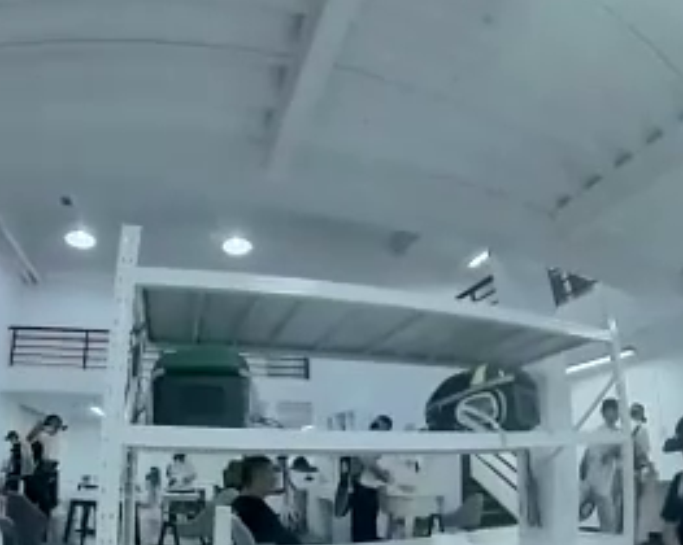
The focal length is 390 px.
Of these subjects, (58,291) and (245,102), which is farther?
(58,291)

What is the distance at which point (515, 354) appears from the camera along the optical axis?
1.846 m

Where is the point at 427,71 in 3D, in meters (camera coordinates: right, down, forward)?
(0.406, -0.894, 1.817)

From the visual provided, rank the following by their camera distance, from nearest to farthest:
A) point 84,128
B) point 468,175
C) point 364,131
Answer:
point 84,128 < point 364,131 < point 468,175

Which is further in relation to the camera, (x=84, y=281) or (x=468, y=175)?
(x=84, y=281)

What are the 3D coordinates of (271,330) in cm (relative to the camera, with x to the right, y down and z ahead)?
(-25.3, 21.1, 143.9)

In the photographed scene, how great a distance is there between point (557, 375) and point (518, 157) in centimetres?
120.9

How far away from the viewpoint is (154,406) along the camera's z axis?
3.019 feet

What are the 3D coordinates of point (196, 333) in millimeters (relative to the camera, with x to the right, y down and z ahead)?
(-540, 216, 1399)

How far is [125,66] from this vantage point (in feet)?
4.875

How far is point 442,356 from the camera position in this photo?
1.874 m

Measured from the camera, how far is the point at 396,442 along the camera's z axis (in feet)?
3.407

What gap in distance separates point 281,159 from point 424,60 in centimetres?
76.4

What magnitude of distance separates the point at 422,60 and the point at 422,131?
42.5cm

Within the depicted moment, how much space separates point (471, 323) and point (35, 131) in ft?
7.025

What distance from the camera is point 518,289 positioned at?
2522mm

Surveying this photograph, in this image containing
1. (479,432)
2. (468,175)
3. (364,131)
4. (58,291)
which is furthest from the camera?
(58,291)

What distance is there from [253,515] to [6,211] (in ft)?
18.589

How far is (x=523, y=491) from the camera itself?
190.7 centimetres

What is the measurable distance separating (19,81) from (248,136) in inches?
43.57

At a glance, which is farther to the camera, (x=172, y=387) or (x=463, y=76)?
(x=463, y=76)

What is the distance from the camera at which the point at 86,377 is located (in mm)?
5814

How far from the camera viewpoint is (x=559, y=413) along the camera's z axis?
6.815 ft
